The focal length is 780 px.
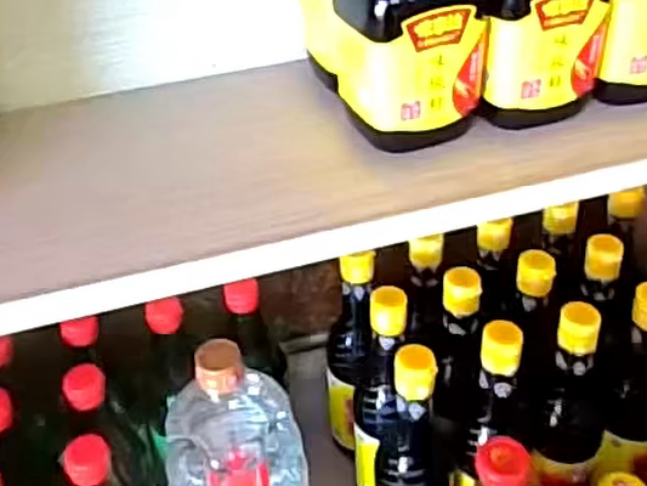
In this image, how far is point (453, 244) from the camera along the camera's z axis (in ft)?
2.555

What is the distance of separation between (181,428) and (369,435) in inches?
7.42

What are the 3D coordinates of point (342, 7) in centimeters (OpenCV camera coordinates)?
(1.2, -15.3, 49.0)

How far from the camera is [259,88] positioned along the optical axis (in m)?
0.573

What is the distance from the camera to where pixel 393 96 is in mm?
480

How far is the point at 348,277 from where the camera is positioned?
2.379ft

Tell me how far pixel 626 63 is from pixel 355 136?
0.192 meters

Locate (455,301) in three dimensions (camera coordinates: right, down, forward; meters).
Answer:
(0.113, 0.047, 0.684)

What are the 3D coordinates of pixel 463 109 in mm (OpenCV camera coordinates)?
(92, -89, 509)

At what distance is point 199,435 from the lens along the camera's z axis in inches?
24.01

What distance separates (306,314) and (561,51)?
1.421 ft

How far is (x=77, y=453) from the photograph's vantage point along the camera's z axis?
563mm

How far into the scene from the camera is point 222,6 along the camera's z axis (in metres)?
0.561

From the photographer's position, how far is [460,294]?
68.2 centimetres

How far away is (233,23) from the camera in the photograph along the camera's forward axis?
568mm
